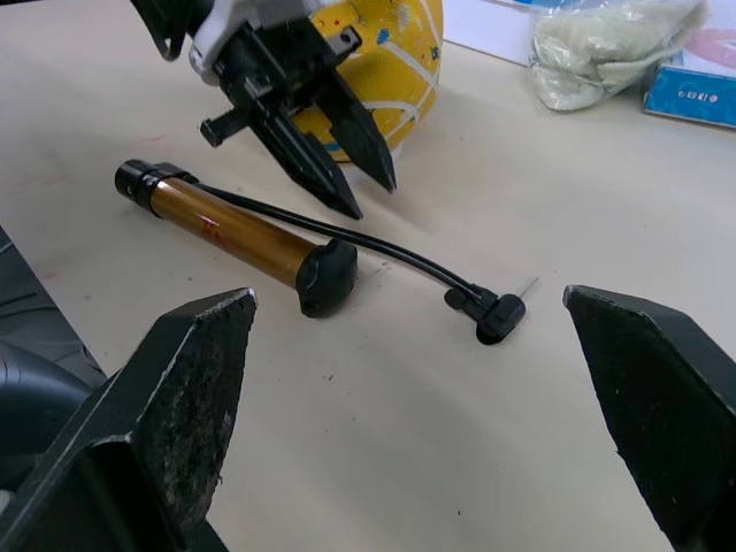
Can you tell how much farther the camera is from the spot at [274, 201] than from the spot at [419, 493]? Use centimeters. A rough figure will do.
14

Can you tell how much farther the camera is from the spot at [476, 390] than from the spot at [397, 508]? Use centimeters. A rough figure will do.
4

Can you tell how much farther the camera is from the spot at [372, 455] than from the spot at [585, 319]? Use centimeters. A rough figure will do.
11

